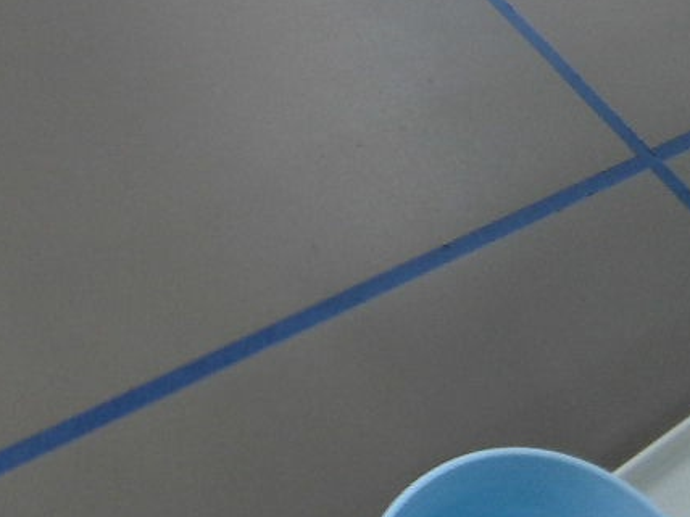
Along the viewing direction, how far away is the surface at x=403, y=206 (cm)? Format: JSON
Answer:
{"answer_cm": 39.5}
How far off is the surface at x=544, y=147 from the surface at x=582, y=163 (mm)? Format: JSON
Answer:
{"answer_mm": 23}
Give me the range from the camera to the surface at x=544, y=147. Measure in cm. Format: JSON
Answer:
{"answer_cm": 42.5}
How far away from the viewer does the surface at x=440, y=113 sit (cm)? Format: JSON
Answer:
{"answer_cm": 43.2}
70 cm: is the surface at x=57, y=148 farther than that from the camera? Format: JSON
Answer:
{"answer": false}
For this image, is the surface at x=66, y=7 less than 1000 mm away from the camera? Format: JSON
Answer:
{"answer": true}
